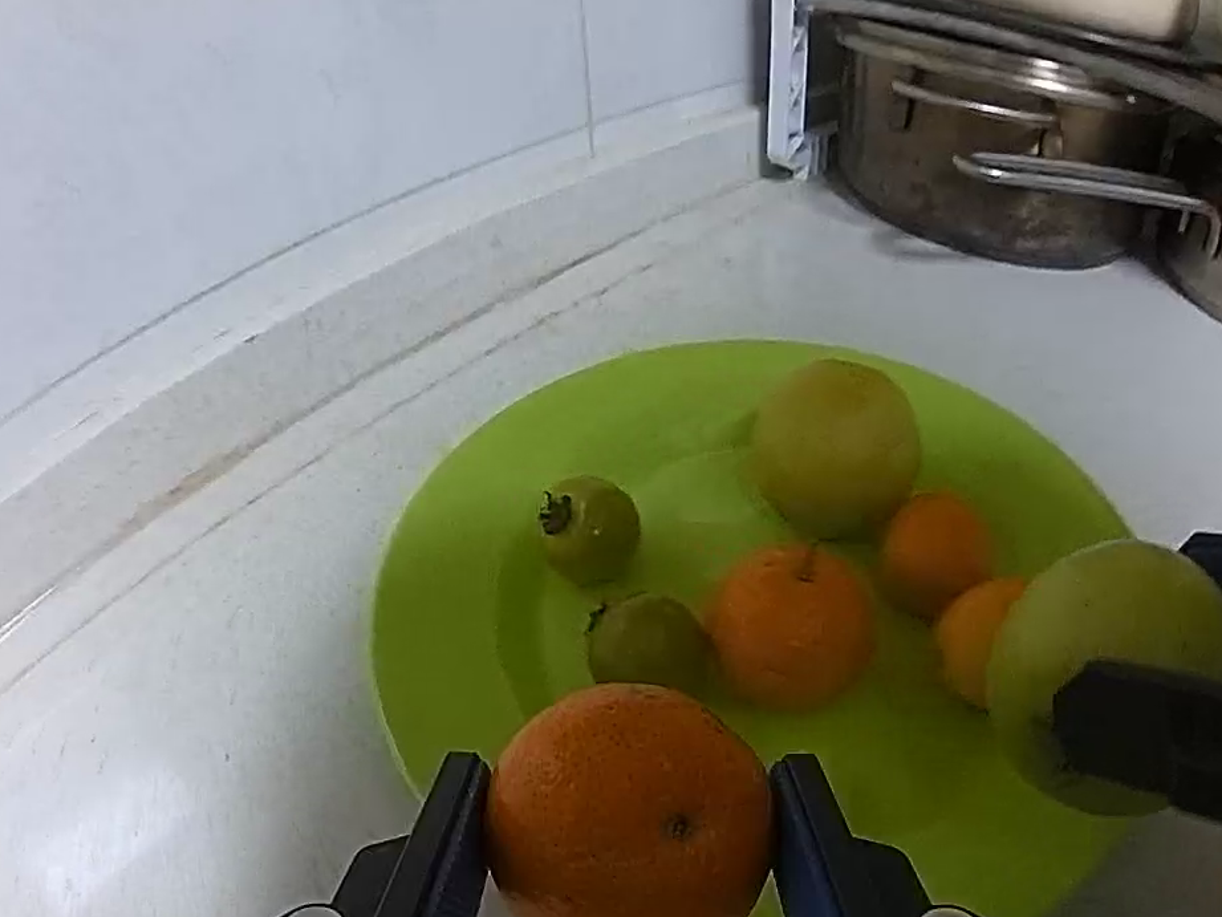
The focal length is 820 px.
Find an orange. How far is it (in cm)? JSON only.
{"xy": [626, 824], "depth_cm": 9.8}
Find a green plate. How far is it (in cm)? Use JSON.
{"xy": [479, 638], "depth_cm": 20.8}
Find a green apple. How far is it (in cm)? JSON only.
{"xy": [833, 447], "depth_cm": 21.2}
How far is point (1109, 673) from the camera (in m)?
0.101
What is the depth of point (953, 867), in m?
0.159
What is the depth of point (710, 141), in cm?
40.5
